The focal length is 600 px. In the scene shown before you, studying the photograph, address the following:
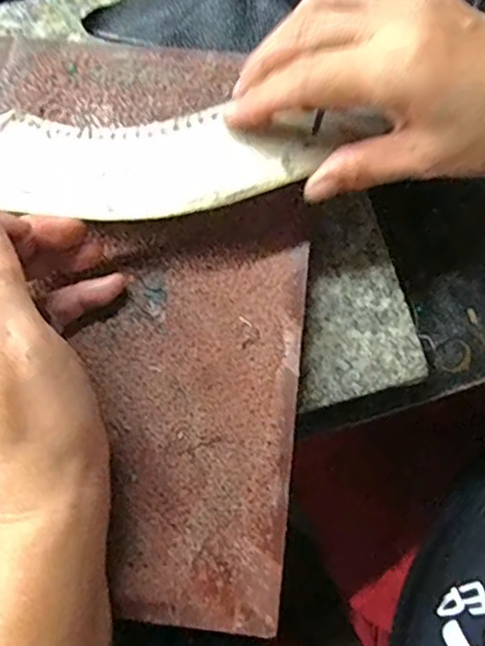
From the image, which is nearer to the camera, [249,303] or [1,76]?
[249,303]

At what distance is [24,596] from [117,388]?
3.78 inches

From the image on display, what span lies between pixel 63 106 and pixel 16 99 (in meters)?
0.02

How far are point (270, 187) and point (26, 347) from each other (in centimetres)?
12.4

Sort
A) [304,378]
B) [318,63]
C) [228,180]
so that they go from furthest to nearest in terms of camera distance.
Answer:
[304,378], [228,180], [318,63]

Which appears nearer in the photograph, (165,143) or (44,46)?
(165,143)

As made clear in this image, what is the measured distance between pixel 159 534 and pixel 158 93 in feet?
0.72

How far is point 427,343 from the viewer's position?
1.050 ft

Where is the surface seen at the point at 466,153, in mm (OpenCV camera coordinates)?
(92, -70, 243)

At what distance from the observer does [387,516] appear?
439 mm

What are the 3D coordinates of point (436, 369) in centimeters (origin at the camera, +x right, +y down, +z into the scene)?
(10.4, 2.5, 31.7)

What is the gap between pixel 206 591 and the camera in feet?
0.87

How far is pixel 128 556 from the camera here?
272 mm

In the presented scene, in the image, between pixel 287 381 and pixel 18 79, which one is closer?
pixel 287 381

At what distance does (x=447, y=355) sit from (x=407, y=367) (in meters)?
0.03

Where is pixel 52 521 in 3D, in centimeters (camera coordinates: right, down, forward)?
(-7.0, 7.4, 22.7)

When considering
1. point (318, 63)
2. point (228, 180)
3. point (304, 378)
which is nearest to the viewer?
point (318, 63)

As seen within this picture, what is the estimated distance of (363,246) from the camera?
316 millimetres

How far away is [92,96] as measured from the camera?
1.045ft

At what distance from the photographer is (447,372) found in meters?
0.32

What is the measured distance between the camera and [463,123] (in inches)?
9.17

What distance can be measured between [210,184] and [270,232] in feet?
0.14

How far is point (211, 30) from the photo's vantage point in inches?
13.24
